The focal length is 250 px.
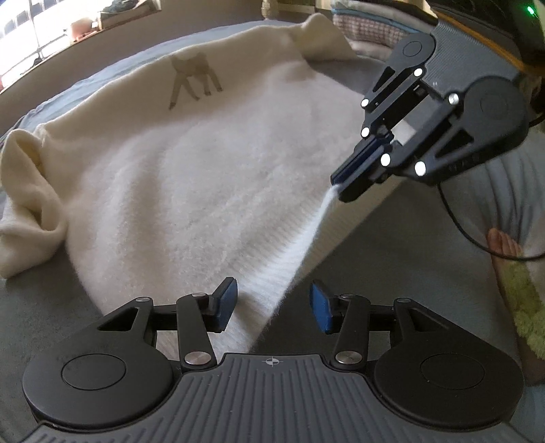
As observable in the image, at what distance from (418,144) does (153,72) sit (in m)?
0.35

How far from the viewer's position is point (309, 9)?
1.14m

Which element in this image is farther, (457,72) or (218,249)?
(218,249)

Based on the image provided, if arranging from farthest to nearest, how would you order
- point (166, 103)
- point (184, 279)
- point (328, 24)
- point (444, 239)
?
1. point (328, 24)
2. point (166, 103)
3. point (444, 239)
4. point (184, 279)

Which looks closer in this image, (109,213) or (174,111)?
(109,213)

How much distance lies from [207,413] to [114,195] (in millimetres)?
231

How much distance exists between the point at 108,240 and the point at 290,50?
0.42 meters

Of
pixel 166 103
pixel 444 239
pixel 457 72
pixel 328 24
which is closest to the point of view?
pixel 457 72

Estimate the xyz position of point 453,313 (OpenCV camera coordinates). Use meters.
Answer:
(0.147, 0.070, 0.163)

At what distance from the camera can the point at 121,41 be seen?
1.00 metres

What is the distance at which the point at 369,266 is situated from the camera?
194 millimetres

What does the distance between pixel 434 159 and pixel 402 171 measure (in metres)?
0.03

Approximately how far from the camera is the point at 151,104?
0.30 metres

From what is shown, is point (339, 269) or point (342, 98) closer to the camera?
point (339, 269)

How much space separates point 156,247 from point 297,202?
124mm

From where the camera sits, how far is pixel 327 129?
0.29 m

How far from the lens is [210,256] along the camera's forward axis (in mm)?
190

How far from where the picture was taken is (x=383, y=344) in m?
0.16

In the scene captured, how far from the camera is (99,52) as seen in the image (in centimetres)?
95.7

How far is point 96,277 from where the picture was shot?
0.17 meters

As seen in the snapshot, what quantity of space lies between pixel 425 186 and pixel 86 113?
44.4cm

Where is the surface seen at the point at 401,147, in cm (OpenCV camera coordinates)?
(8.0, -5.0, 14.2)

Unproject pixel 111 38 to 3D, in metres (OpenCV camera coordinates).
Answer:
(-0.931, -1.082, 0.948)
